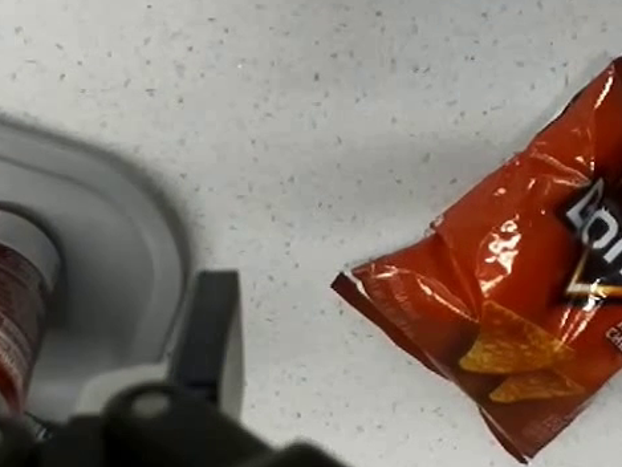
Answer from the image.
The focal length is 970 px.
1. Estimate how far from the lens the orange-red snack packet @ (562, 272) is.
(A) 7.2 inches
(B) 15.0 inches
B
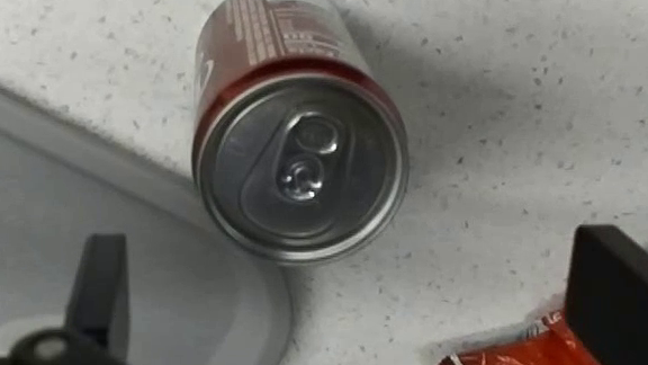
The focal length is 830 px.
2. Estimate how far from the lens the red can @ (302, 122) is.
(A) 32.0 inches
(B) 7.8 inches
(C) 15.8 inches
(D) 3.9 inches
B
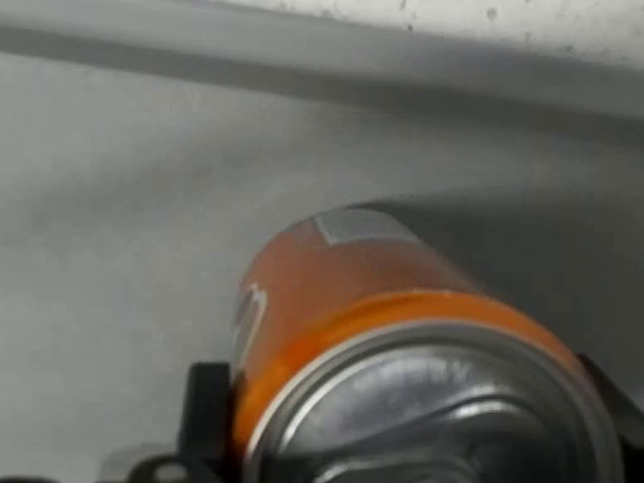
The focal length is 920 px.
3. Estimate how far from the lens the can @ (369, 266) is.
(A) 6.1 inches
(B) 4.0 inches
A
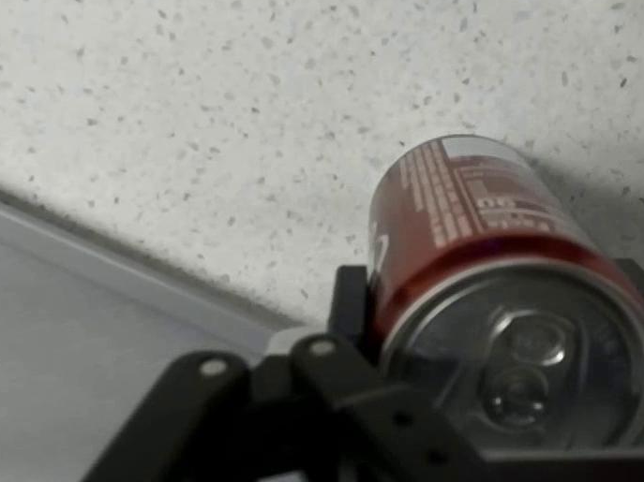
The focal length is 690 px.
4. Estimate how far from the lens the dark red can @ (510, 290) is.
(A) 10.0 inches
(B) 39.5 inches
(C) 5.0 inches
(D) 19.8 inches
C
